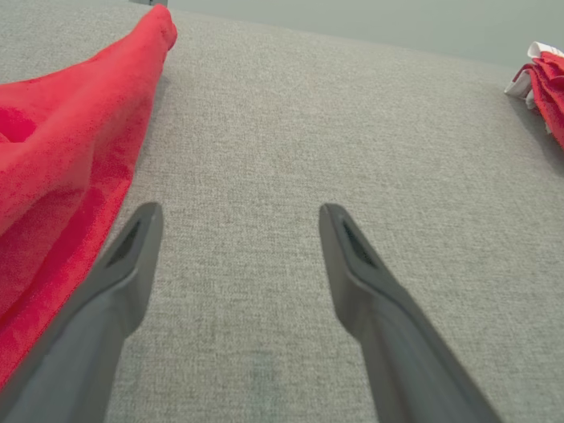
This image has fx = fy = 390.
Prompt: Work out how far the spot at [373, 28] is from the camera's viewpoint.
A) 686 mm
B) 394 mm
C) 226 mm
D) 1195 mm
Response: A)

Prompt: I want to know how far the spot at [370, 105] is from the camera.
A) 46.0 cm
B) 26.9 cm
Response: B)

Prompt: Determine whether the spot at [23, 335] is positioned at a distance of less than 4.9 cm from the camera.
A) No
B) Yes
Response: A)

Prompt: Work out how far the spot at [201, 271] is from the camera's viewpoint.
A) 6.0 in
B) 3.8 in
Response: A)

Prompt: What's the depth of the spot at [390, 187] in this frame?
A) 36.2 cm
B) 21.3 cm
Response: B)

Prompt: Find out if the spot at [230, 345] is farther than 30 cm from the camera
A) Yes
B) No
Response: B)

